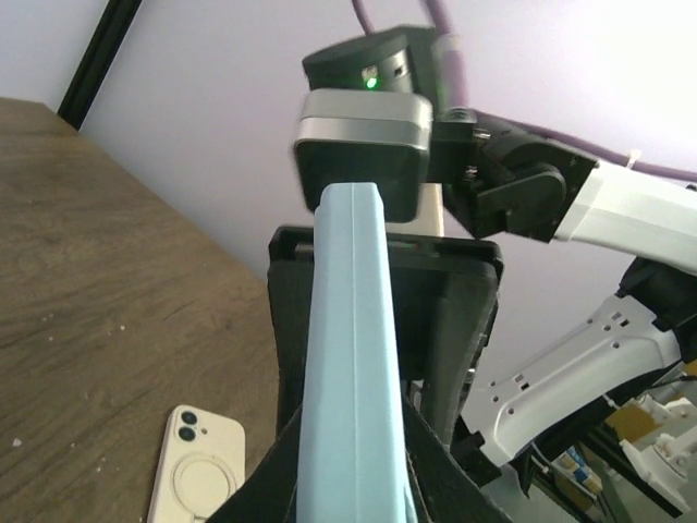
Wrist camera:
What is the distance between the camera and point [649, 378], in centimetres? 58.2 cm
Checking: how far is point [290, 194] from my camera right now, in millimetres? 735 mm
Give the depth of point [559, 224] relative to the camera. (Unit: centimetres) 26.9 cm
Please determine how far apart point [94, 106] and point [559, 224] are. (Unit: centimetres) 83.1 cm
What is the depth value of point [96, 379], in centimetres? 37.9 cm
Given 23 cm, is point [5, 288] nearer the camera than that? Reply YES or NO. NO
